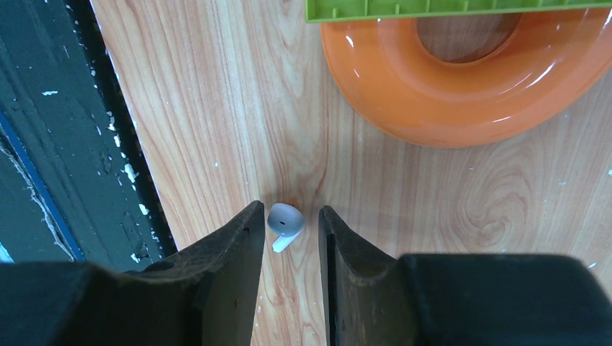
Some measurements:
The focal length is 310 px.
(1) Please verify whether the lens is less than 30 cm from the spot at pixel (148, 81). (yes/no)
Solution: yes
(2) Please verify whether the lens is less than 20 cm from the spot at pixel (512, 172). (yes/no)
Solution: yes
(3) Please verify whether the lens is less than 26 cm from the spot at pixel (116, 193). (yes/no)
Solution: yes
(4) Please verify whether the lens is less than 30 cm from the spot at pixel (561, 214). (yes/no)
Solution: yes
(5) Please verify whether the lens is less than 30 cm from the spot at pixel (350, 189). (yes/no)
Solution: yes
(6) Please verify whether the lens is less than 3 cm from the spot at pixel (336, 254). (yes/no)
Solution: no
